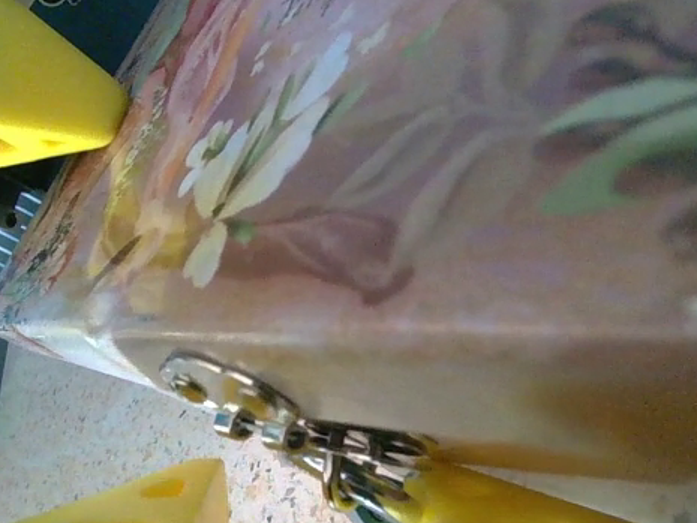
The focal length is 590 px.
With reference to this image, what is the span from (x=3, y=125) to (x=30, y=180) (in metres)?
0.101

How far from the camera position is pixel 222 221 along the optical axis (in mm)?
69

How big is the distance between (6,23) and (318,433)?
0.110 meters

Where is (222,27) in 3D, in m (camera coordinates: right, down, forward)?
(-0.024, -0.044, 0.110)

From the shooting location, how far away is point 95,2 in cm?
60.8

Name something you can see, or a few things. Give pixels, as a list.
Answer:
- padlock (378,514)
- small silvery hasp (215,391)

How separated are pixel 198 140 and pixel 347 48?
0.109 ft

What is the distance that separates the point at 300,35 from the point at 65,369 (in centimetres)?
34.1

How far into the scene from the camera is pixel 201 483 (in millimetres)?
79

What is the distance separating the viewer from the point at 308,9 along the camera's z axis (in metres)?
0.081

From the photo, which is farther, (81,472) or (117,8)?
(117,8)

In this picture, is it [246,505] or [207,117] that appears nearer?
[207,117]

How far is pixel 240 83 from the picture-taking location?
0.087m

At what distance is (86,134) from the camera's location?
0.429 ft

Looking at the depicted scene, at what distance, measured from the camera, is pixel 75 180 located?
0.504ft

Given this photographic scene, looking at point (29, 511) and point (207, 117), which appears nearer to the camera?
point (207, 117)

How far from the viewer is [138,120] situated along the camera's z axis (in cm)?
12.8

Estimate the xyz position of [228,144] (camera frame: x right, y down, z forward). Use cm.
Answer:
(-1.6, -1.6, 7.8)
